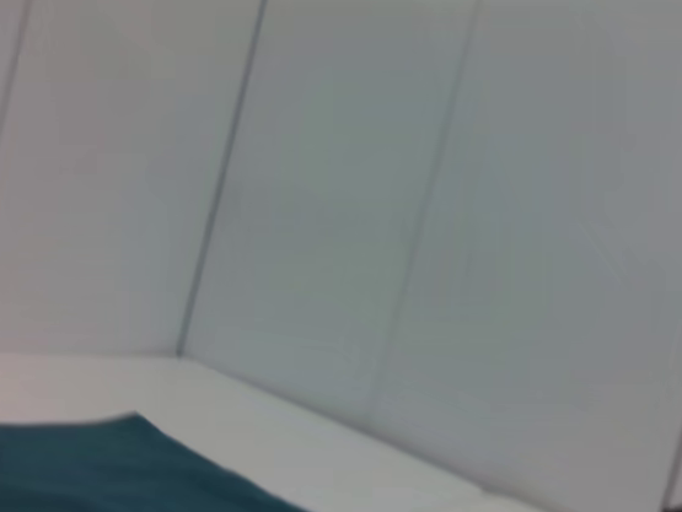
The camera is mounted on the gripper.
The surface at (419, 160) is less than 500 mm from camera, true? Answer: no
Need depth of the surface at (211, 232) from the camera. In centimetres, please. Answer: That's 126.0 cm.
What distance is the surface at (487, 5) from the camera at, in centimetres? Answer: It's about 103.2 cm away.
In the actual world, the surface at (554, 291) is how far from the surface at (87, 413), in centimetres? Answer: Around 56.6 cm, point to point.
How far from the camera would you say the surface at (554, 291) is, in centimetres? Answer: Around 91.8 cm.
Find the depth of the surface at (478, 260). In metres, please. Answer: About 0.984 m.
